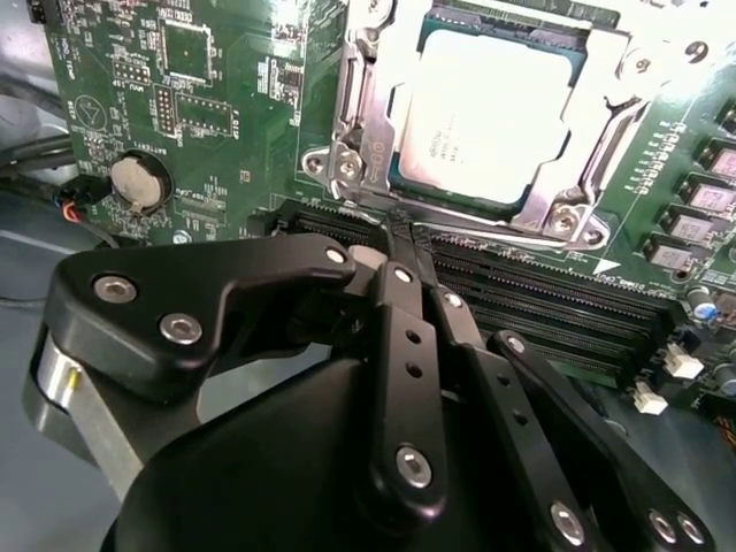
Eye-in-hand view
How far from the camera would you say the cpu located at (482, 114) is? The distance between the lens and the cpu located at (482, 114) is 12.5 centimetres.
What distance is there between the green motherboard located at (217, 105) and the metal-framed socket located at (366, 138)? The green motherboard located at (217, 105) and the metal-framed socket located at (366, 138) are 5.2 centimetres apart.
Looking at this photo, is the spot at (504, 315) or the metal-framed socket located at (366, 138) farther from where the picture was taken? Between the spot at (504, 315) and the metal-framed socket located at (366, 138), the one lying at greater depth is the spot at (504, 315).
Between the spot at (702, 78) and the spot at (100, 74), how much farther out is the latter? The spot at (100, 74) sits deeper in the scene than the spot at (702, 78), by 3.7 centimetres.
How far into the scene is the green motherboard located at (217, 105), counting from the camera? From the lens, the green motherboard located at (217, 105) is about 15.0 centimetres away.
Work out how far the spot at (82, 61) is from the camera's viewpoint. Relative to the camera, the spot at (82, 61) sits at a depth of 15.2 centimetres.
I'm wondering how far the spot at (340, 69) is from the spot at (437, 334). The real-world distance between the spot at (437, 334) and the spot at (340, 69) is approximately 8.0 centimetres.
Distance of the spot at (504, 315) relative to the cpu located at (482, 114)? The cpu located at (482, 114) and the spot at (504, 315) sit about 7.7 centimetres from each other.
